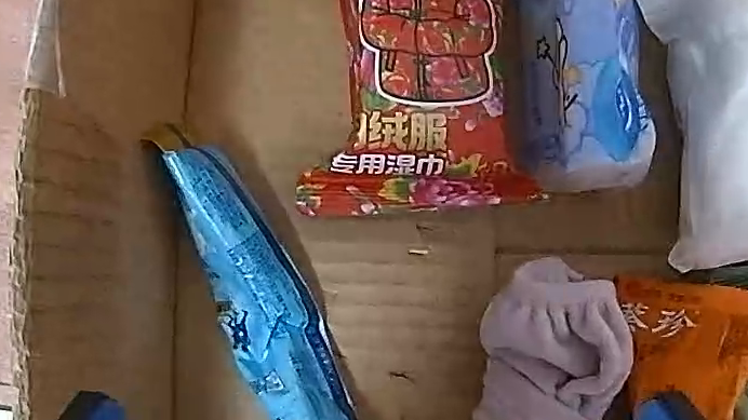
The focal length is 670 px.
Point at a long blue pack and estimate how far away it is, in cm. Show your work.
Position in the image: (264, 325)
Endpoints: (233, 359), (325, 324)
Size in pixels = sqrt((325 - 233)^2 + (359 - 324)^2) = 98 px
Physical size: about 3.6 cm
Distance = focal length * physical size / size in pixels = 670 * 3.6 / 98 = 24.6 cm
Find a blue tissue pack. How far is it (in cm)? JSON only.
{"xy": [583, 41], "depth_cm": 19.5}
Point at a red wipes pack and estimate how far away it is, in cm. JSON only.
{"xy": [423, 62], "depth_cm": 21.8}
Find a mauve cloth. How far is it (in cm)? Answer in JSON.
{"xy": [545, 412], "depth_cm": 21.2}
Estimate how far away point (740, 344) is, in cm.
20.3
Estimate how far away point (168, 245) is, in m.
0.236
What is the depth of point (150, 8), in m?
0.210
